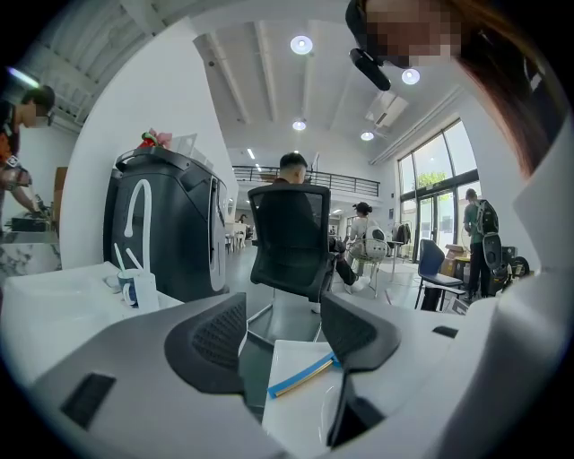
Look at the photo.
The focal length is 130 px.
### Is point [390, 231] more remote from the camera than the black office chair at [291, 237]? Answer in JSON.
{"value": true}

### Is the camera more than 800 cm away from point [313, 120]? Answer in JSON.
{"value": false}

